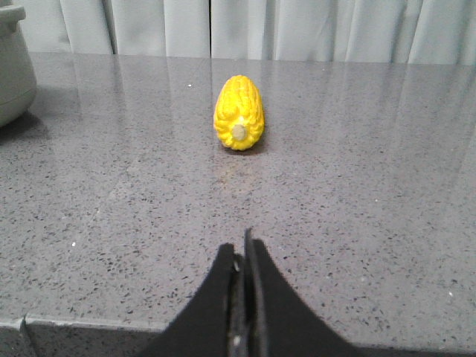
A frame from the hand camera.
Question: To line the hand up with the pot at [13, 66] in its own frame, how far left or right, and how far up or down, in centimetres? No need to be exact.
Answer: Left by 22 cm, then up by 4 cm.

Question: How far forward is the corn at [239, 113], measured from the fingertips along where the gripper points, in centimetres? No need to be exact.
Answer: Approximately 24 cm.

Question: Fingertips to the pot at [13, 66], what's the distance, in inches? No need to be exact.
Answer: Approximately 14 in.

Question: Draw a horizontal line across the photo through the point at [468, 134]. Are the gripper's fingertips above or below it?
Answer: Below.

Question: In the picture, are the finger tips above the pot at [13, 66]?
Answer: No.

